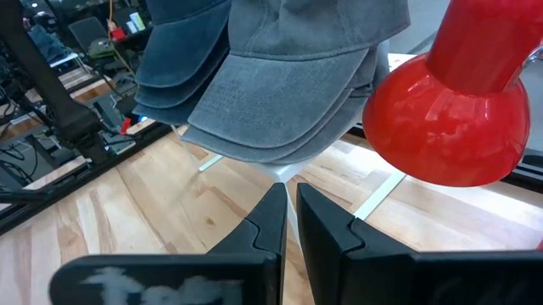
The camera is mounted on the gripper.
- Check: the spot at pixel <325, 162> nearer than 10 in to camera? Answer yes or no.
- No.
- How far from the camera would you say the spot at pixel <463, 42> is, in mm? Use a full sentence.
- The distance from the camera to the spot at pixel <463, 42> is 165 mm.
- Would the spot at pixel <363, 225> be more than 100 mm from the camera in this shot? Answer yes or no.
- No.
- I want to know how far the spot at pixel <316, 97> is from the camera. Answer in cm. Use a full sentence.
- Along the camera's viewing axis, the spot at pixel <316, 97> is 23.0 cm out.
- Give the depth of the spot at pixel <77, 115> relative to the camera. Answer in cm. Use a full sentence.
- The distance between the lens and the spot at pixel <77, 115> is 58.4 cm.
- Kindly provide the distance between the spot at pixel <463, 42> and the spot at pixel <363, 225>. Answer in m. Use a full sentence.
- The spot at pixel <463, 42> and the spot at pixel <363, 225> are 0.158 m apart.
